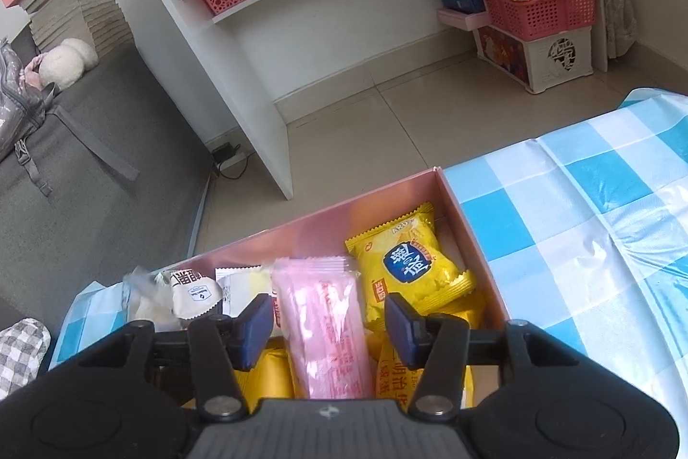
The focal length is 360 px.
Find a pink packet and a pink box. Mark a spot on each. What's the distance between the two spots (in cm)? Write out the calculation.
Pink packet: pixel (326, 324), depth ≈ 17.2 cm
Pink box: pixel (464, 234), depth ≈ 18.6 cm
Offset in the image plane ≈ 8.7 cm
Depth offset = 18.6 - 17.2 = 1.4 cm
Distance = sqrt(offset in the image plane^2 + depth offset^2) = sqrt(8.7^2 + 1.4^2) = 8.8 cm
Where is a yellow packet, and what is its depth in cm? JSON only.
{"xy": [408, 266], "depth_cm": 19.1}
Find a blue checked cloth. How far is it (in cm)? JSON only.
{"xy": [595, 237], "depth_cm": 18.3}
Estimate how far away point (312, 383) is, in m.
0.15
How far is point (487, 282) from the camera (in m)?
0.16
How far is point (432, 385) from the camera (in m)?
0.06
